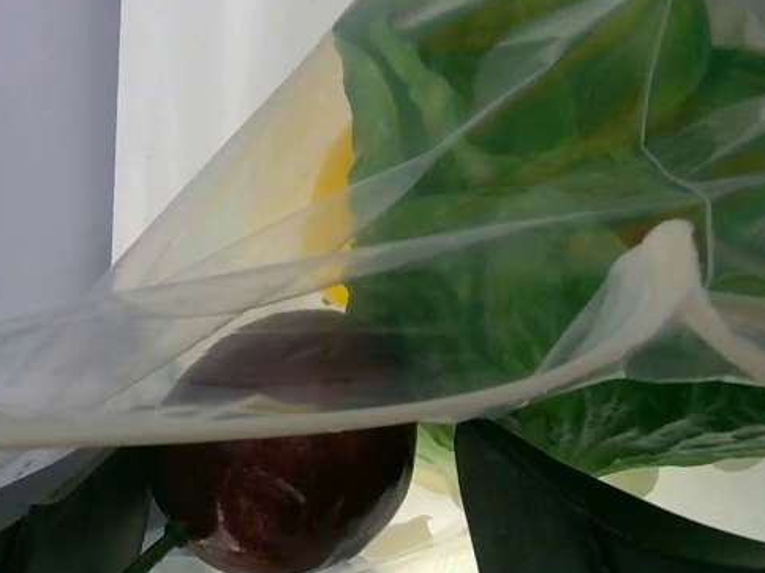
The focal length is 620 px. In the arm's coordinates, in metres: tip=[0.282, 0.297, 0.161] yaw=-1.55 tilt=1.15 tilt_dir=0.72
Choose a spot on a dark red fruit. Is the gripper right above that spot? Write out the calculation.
Dark red fruit: at (277, 518)
Going straight down, the gripper lands at: (629, 370)
Error right in the image ≈ 0.029 m (measured parallel to the ground, though from here the point appears left of the landing spot)
Error up in the image ≈ -0.009 m
Image right, in the arm's axes = (cos(yaw), sin(yaw)) = (cos(-1.55), sin(-1.55)) = (0.021, -1.000)
Image up, in the arm's axes = (-sin(yaw), cos(yaw)) = (1.000, 0.021)
Move = error right × image right + error up × image up = 0.029 × (0.021, -1.000) + (-0.009) × (1.000, 0.021) = (-0.008, -0.029) m
Target = tip + move = (0.282, 0.297) + (-0.008, -0.029) = (0.274, 0.268) m
Distance to move = √((-0.008)² + (-0.029)²) = 0.030 m
Lined up (within 0.02 m)? 0.030 ≥ 0.02, so no
